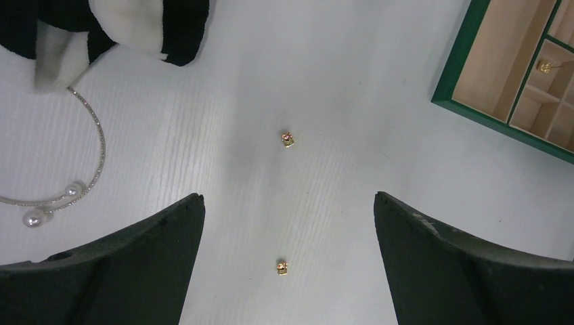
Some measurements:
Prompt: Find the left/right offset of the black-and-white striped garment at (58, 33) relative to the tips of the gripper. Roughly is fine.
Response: 17 centimeters to the left

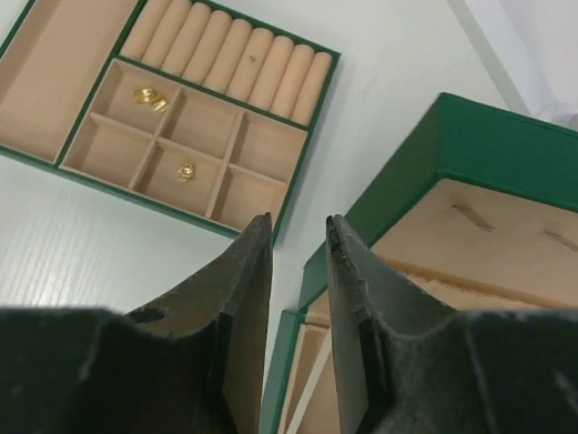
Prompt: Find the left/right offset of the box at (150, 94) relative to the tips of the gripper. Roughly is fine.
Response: 11 centimeters to the left

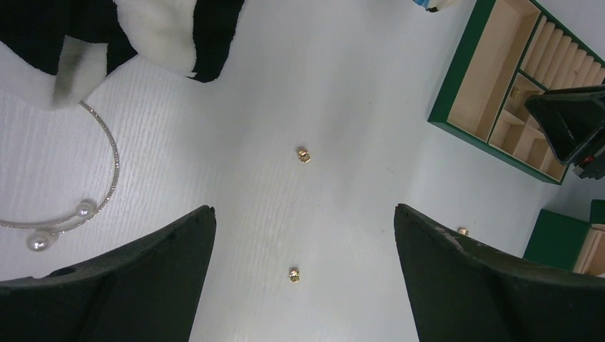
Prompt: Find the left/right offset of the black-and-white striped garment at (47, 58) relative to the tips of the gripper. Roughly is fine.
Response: 15 centimeters to the left

